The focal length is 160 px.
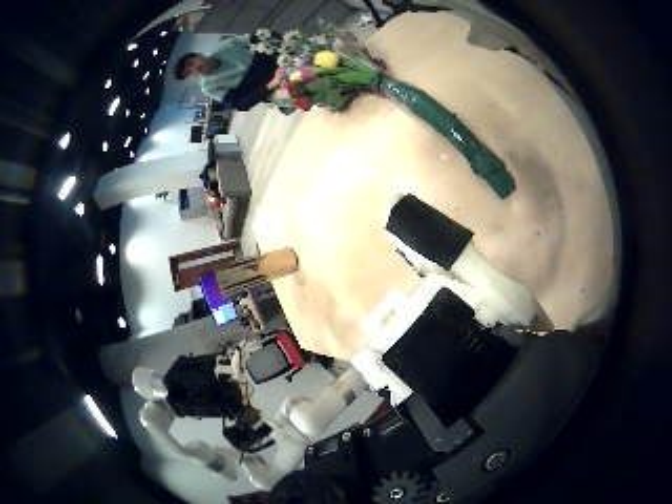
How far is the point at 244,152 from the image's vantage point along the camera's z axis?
255.2 cm

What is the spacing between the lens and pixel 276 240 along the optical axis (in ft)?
2.25

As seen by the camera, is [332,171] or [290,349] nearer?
[332,171]

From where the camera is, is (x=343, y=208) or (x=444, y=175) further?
(x=343, y=208)

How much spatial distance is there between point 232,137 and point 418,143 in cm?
398.1

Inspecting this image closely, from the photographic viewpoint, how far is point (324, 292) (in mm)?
508

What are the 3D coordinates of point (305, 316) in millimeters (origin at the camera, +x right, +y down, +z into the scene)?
(-111, 291, 645)

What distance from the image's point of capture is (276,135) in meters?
1.71

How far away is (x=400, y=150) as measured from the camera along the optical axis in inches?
9.88

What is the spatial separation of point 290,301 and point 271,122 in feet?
7.56

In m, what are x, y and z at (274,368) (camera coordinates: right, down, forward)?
(-0.694, 1.457, 1.566)

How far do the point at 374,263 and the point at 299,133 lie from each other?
1.503 feet

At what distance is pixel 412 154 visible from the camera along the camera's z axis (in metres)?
0.24

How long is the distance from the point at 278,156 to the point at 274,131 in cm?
41.2

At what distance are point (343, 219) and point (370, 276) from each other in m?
0.15

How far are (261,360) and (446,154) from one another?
228.4 centimetres

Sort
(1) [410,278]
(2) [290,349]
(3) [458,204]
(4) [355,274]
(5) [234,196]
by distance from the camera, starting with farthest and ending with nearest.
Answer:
1. (5) [234,196]
2. (2) [290,349]
3. (4) [355,274]
4. (1) [410,278]
5. (3) [458,204]

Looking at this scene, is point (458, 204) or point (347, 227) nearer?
point (458, 204)

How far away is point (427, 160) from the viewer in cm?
22.3

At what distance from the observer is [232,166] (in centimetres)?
242.3

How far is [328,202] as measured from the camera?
1.352 ft

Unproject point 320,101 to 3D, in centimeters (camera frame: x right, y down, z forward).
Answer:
(-2.5, -32.1, 27.0)

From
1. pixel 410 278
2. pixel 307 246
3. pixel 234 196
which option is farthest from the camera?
pixel 234 196
